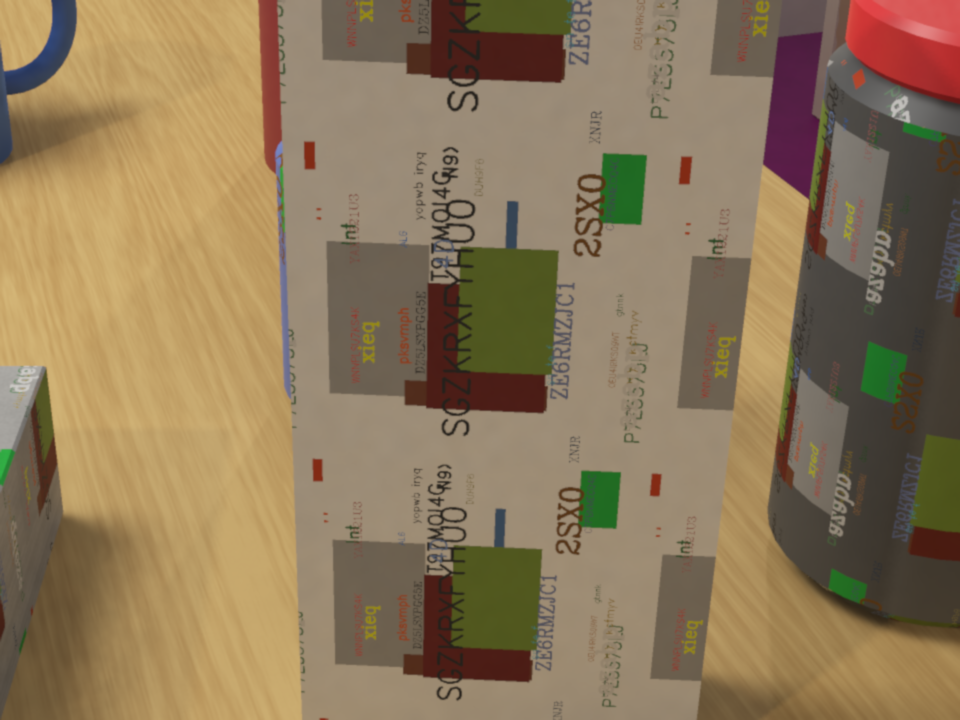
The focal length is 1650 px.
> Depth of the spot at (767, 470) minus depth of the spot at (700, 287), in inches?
6.6
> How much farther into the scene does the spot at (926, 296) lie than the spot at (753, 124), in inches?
3.0
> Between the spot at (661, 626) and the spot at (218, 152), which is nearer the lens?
spot at (661, 626)
